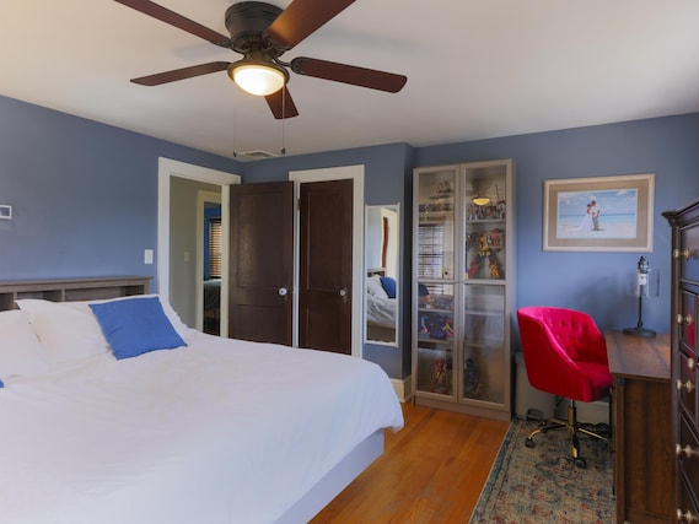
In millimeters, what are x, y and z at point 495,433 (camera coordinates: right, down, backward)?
(1099, 1292, -3073)

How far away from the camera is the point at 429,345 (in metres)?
3.69

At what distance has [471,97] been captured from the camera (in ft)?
8.84

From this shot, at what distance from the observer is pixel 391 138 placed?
362cm

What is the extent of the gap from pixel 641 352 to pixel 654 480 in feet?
2.47

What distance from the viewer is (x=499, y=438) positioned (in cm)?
299

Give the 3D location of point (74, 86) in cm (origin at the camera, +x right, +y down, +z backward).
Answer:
(-172, -110, -257)

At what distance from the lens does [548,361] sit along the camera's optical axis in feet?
8.87

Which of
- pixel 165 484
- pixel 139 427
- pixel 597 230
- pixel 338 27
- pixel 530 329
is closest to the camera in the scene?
pixel 165 484

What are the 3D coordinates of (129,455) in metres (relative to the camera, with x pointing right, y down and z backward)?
(-0.67, 0.59, -1.24)

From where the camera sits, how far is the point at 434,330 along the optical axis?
3.68 metres

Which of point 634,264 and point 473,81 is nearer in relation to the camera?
point 473,81

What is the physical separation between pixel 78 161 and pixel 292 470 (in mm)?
2849

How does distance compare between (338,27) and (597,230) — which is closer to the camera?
(338,27)

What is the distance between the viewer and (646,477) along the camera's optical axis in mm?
1868

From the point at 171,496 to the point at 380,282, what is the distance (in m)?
2.85

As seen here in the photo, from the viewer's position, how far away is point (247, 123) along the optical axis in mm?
3264

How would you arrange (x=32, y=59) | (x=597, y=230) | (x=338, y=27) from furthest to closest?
(x=597, y=230)
(x=32, y=59)
(x=338, y=27)

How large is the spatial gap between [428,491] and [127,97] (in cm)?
311

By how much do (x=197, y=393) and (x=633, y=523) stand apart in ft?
6.83

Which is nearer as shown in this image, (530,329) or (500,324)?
(530,329)

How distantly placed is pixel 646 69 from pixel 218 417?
2.79 metres

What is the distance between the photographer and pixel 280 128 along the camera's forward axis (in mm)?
3374
